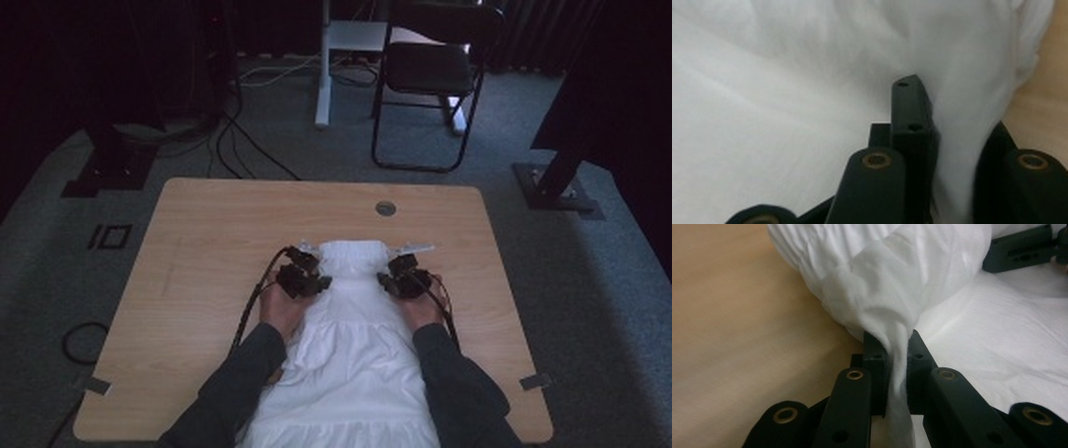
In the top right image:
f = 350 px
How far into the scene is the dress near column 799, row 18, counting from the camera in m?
0.118 metres

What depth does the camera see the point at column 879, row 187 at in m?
0.065 metres

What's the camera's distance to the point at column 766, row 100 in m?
0.131 metres

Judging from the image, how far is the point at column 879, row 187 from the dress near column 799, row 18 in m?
0.074 metres

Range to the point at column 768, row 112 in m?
0.129 metres

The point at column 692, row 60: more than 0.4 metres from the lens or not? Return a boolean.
false

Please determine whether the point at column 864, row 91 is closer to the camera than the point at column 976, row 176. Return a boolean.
false

